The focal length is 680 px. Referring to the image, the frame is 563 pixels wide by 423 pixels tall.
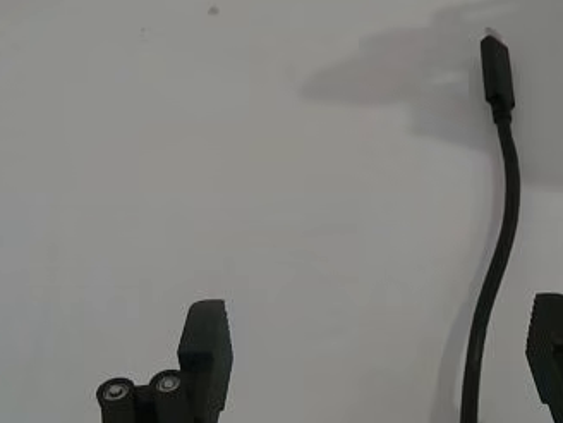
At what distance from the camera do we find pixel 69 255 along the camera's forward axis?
13.09 inches

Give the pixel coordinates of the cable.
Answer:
(503, 243)

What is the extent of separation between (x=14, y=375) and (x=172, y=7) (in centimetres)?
24.4

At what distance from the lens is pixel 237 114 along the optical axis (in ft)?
1.190

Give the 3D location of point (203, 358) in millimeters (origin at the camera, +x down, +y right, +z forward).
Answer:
(34, -18, 158)

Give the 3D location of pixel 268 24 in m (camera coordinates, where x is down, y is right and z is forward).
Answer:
(-0.107, -0.006, 0.407)

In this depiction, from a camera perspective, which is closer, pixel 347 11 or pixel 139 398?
pixel 139 398

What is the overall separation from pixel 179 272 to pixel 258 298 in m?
0.041

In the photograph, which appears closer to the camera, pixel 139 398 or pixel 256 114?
pixel 139 398

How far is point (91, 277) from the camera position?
320 millimetres

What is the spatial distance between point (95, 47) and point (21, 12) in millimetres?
78

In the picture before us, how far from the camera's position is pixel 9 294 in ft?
1.078

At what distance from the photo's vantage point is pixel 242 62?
39.0 centimetres

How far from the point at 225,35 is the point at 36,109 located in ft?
0.376

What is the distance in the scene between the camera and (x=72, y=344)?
30.2 centimetres

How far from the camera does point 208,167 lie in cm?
34.2

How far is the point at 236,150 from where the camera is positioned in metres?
0.346
